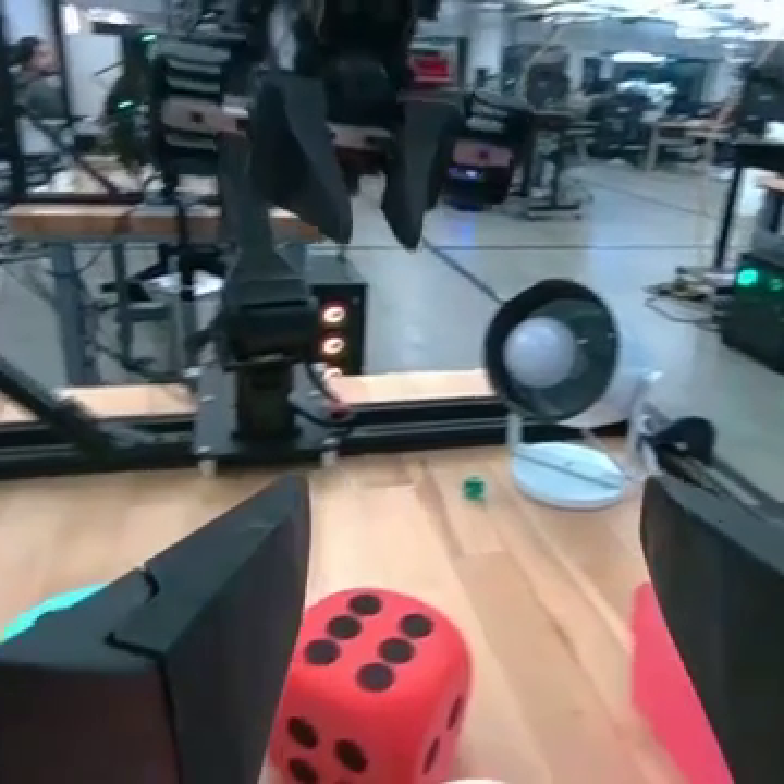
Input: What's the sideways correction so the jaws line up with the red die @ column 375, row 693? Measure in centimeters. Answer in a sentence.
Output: Laterally, the red die @ column 375, row 693 lies away from the gripper tips by 3.0 cm to the left.
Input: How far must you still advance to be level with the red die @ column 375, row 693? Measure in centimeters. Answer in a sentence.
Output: The remaining forward travel before the fingers are even with the red die @ column 375, row 693 is 14.2 cm.
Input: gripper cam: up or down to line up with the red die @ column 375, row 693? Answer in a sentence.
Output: In the gripper's camera frame, the direction toward the red die @ column 375, row 693 is down.
